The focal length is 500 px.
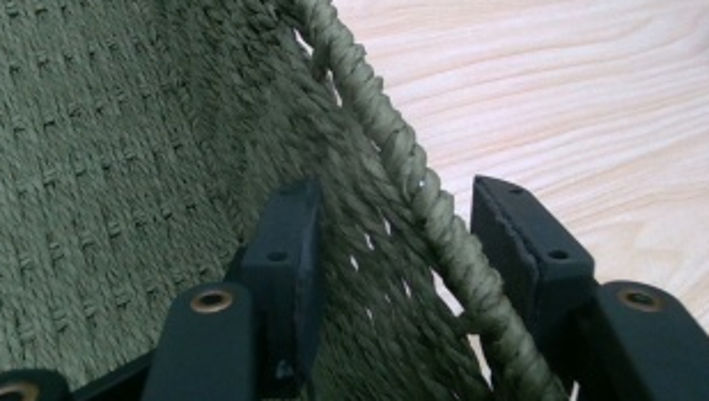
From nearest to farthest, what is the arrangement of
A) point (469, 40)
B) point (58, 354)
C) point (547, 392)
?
1. point (547, 392)
2. point (58, 354)
3. point (469, 40)

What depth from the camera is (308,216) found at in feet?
0.294

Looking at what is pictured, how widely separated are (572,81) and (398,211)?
24.2 cm

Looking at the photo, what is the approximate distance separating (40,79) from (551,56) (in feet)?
0.852

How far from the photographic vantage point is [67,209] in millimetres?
177

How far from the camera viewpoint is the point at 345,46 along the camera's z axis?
0.090 meters

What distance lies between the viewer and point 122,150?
0.190 m

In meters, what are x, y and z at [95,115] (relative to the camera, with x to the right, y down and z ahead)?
(-0.102, -0.033, 0.192)

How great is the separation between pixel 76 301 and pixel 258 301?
12.2 centimetres

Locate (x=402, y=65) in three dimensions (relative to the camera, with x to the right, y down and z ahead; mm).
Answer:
(24, -69, 253)

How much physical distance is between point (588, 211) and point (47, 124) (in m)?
0.241

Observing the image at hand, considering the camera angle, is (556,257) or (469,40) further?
(469,40)

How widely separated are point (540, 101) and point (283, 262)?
0.232 m

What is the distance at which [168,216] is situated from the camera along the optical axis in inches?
7.25

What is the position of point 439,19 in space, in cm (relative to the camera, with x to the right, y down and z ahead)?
(4.7, -10.1, 27.5)

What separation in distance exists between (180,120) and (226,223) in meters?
0.048

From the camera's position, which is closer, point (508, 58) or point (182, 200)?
point (182, 200)

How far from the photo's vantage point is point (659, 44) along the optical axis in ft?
1.061

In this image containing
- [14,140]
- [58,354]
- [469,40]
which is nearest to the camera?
[58,354]

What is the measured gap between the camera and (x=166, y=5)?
197 millimetres

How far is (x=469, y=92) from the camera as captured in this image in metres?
0.257

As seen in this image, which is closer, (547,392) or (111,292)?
(547,392)

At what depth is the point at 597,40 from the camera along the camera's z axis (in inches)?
12.07
